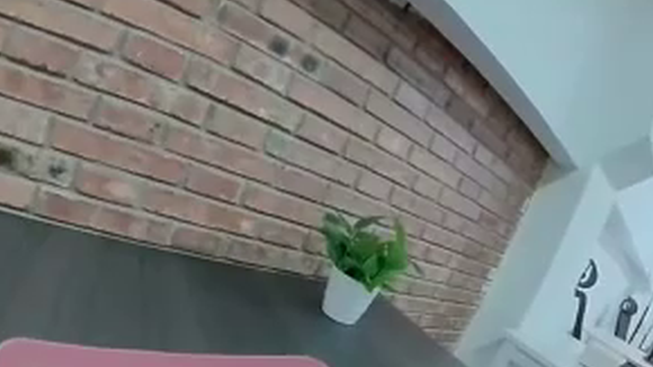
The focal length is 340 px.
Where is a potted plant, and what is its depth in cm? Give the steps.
Pixel: (368, 260)
Edge pixels: (329, 267), (406, 267)
Size in the image = 406 − 329 = 77 px
Real size ≈ 14.5 cm
Depth = focal length × real size ÷ size in the image = 340 × 14.5 ÷ 77 = 64.0 cm
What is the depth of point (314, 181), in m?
0.735
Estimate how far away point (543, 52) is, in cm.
78.1
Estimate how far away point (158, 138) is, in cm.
54.4
